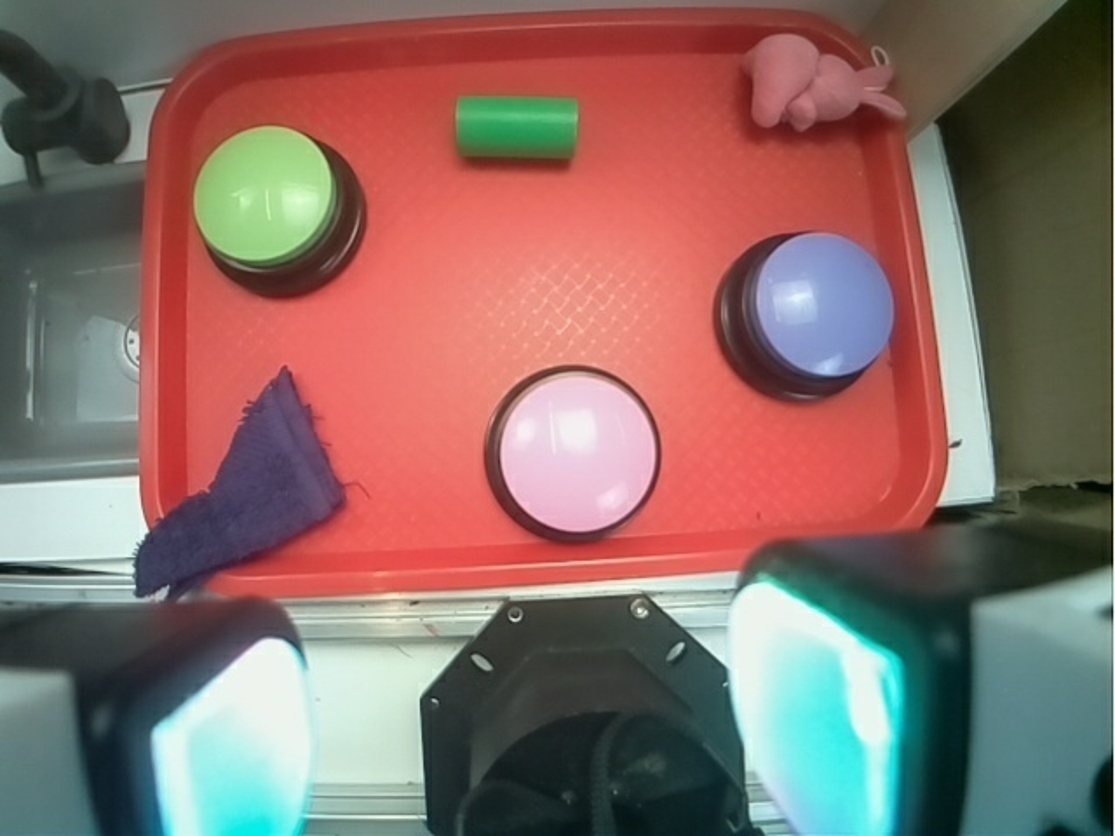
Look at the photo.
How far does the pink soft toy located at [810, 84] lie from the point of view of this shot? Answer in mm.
The pink soft toy located at [810, 84] sits about 283 millimeters away.
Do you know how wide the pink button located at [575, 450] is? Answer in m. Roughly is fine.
The pink button located at [575, 450]: about 0.08 meters.
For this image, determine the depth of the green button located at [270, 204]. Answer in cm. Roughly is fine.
Somewhere near 27 centimeters.
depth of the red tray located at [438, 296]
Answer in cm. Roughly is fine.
The red tray located at [438, 296] sits about 30 centimeters away.
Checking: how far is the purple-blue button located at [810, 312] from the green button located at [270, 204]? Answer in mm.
Roughly 268 millimeters in a straight line.
